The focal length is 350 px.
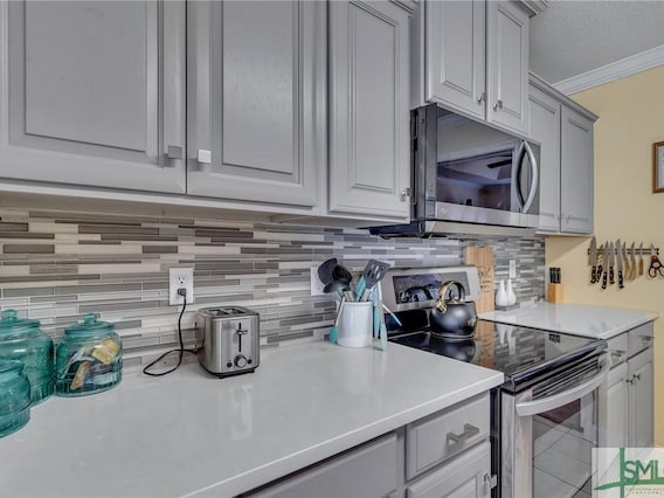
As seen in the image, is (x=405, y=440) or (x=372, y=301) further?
(x=372, y=301)

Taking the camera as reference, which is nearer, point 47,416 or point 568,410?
point 47,416

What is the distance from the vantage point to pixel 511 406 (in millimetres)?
1040

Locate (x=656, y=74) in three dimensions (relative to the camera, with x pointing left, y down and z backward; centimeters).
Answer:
(-203, -109, -215)

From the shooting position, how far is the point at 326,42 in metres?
1.08

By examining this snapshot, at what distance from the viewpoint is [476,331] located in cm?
165

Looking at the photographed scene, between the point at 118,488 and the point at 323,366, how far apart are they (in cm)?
64

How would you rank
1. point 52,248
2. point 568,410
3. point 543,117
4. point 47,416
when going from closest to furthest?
1. point 47,416
2. point 52,248
3. point 568,410
4. point 543,117

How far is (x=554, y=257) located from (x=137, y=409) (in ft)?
9.39

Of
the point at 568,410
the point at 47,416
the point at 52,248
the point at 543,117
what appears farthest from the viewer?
the point at 543,117

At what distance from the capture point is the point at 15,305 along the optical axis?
91 cm

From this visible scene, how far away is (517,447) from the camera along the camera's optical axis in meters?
1.05

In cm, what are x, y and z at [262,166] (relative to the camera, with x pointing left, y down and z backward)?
(19, -22, -94)

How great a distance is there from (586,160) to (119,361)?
286 centimetres

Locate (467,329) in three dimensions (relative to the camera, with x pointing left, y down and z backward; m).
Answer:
(-0.58, 0.35, -1.50)

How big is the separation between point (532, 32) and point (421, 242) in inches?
53.4

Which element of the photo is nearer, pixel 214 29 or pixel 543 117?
pixel 214 29

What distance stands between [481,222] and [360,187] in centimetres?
61

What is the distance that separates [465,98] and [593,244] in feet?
5.71

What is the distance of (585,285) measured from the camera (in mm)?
2488

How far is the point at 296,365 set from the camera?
1.12m

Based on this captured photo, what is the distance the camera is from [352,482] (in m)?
0.73

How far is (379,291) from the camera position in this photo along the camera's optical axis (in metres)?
1.40
